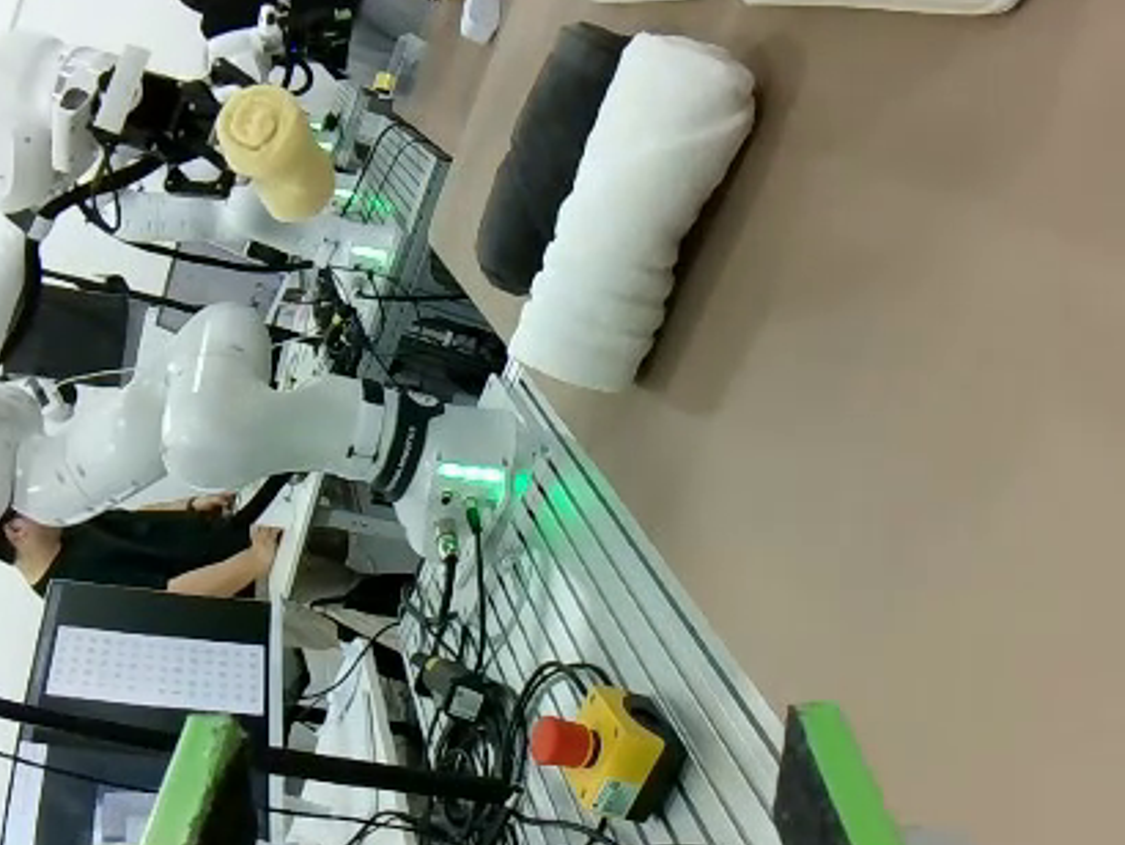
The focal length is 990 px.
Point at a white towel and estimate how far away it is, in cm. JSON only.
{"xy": [676, 113], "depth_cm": 51.7}
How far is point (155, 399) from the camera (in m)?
1.017
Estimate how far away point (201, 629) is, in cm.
144.7
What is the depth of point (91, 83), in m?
0.780
